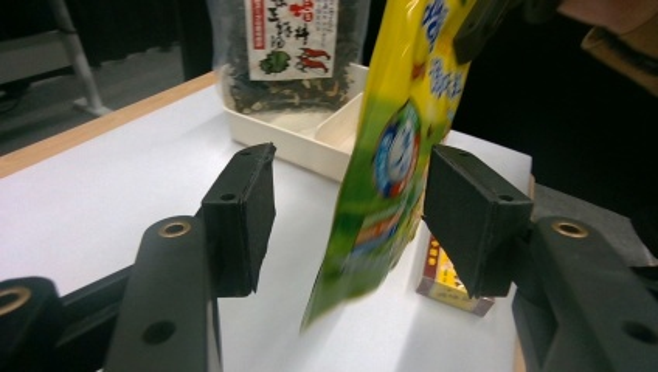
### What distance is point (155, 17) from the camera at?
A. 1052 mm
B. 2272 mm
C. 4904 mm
B

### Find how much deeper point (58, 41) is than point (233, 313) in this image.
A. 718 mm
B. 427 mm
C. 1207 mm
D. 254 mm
C

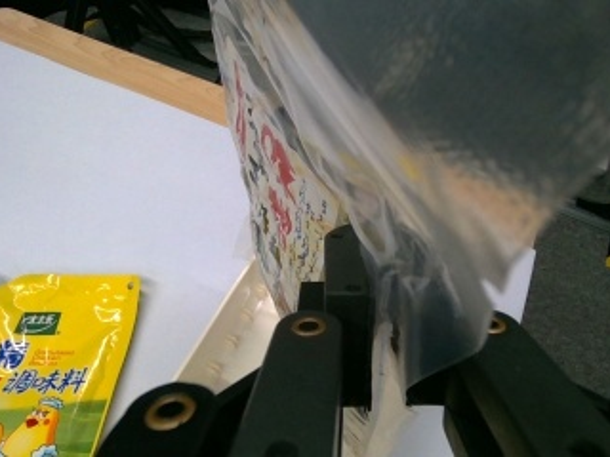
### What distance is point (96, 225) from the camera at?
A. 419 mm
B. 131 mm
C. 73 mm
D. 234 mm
A

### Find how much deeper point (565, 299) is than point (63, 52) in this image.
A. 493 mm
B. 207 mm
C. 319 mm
A

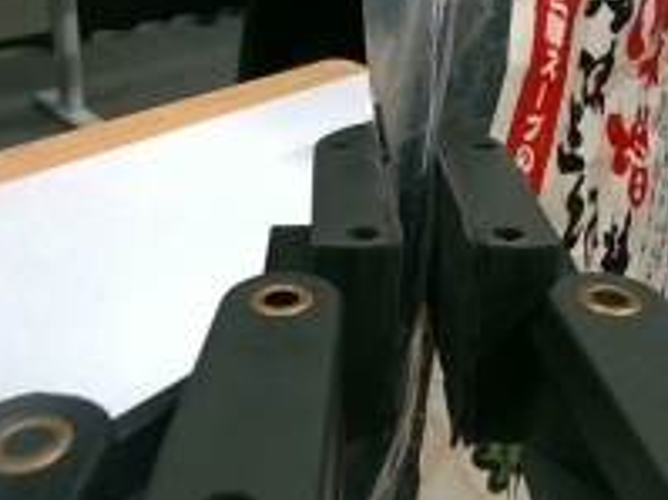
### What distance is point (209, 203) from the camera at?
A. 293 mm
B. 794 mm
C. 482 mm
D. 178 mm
C

